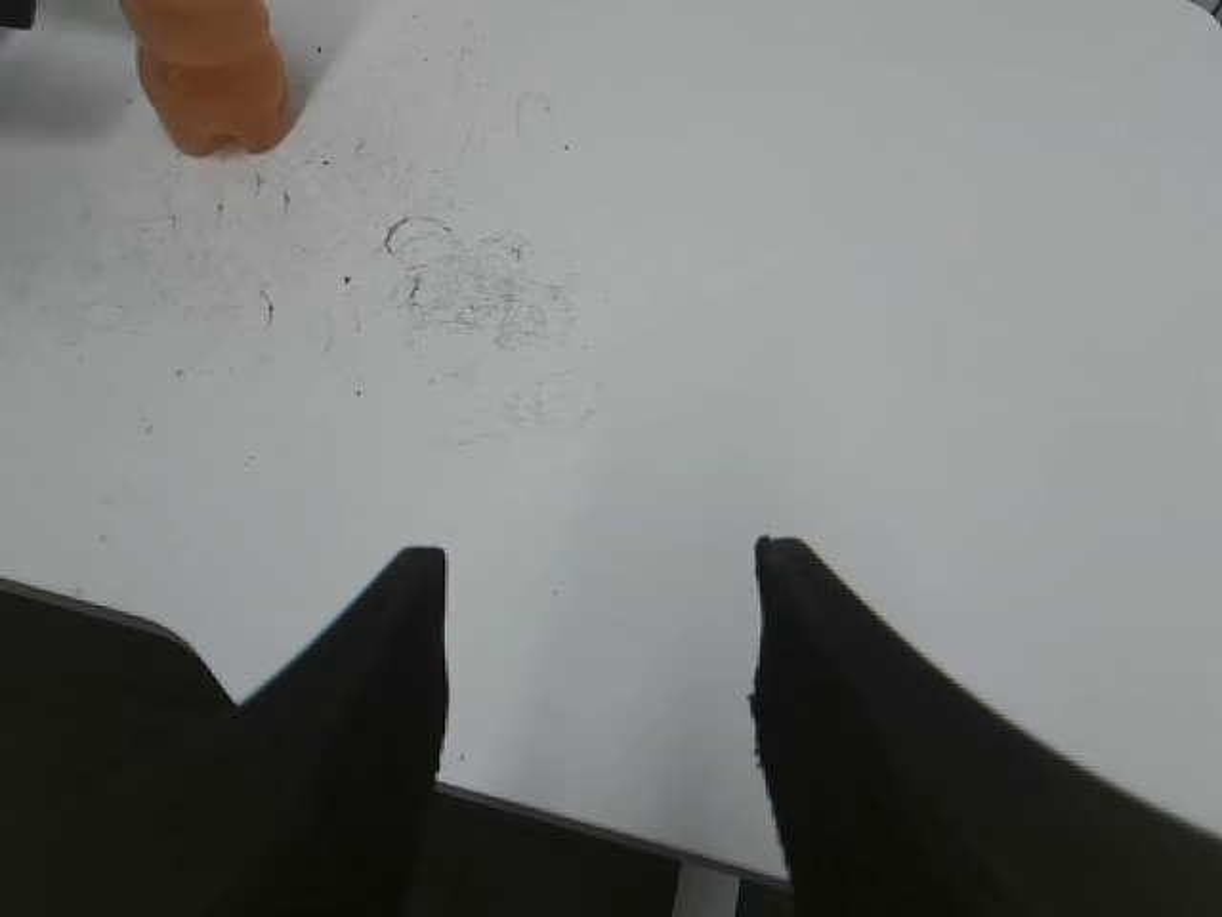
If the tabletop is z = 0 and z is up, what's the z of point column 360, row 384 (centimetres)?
about 0.0 cm
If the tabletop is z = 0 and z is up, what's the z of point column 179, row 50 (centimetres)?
about 6.4 cm
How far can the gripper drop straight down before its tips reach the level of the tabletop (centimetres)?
about 20.6 cm
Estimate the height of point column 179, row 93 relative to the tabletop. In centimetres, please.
about 4.1 cm
